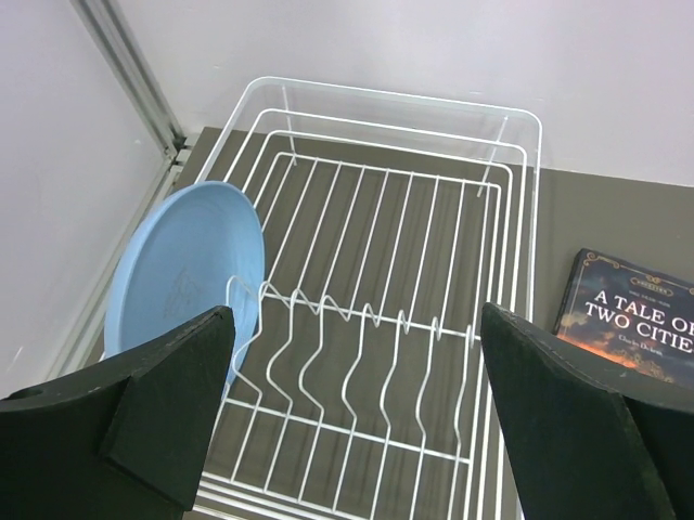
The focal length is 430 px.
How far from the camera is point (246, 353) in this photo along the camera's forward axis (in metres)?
0.424

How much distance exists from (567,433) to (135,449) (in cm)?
8.8

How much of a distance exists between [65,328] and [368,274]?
35.6 centimetres

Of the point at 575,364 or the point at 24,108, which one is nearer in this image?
the point at 575,364

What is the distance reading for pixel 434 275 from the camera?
18.11 inches

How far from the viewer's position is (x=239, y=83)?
20.29 inches

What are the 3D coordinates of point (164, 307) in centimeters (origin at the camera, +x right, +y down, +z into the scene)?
(-14.0, 3.4, 31.3)

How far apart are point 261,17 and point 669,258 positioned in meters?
0.507

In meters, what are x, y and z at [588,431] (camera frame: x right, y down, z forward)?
(0.044, 0.032, 0.078)

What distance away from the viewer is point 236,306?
408 millimetres

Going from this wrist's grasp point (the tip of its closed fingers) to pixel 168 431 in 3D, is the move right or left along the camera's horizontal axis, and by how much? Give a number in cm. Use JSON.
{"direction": "left", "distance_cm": 4.4}

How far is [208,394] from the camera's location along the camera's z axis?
4.91 inches

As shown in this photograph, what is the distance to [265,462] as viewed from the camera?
37.7 centimetres

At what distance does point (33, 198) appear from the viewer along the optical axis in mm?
419

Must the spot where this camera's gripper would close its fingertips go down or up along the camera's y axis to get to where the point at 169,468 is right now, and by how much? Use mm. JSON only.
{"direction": "down", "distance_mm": 30}

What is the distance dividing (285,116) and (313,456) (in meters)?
0.398

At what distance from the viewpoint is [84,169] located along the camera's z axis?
0.475 m

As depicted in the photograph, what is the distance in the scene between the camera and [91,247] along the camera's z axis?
507 millimetres

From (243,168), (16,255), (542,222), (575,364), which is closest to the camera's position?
(575,364)

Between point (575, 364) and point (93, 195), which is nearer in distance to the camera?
point (575, 364)

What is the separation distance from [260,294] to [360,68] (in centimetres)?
26.7

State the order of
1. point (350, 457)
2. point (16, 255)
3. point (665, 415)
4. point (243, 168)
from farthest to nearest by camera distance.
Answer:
point (243, 168) > point (16, 255) > point (350, 457) > point (665, 415)

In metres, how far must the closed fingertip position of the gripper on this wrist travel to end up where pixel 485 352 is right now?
0.046

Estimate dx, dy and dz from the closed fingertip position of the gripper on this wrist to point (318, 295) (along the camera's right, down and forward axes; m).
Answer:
(-0.038, 0.018, 0.304)

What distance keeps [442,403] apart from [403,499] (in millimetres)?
89

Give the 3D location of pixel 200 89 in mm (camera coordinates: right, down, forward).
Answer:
(-194, -218, 536)

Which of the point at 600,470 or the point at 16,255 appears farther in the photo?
the point at 16,255
